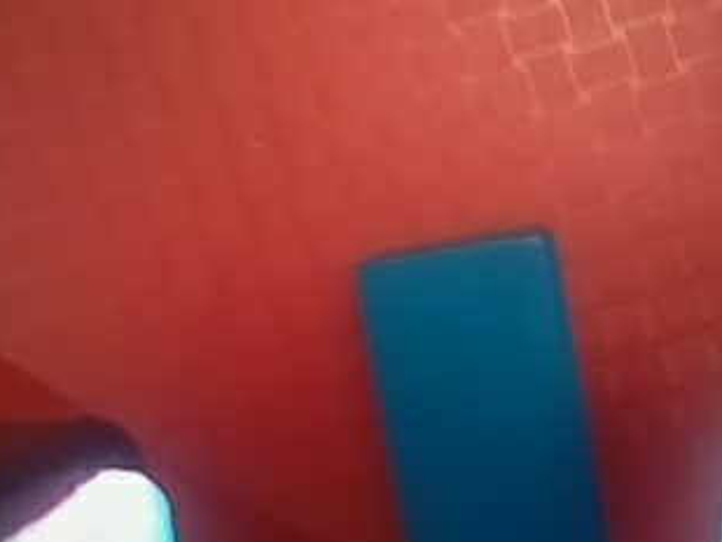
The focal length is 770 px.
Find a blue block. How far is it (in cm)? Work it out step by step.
Pixel: (468, 318)
Edge pixels: (396, 466), (587, 431)
Apparent span = √((587 − 396)² + (466 − 431)²) = 194 px
True span ≈ 2.8 cm
Distance = focal length × true span ÷ apparent span = 770 × 2.8 ÷ 194 = 11.1 cm
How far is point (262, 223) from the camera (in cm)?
12.8
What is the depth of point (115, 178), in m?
0.130
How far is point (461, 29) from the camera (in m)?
0.127
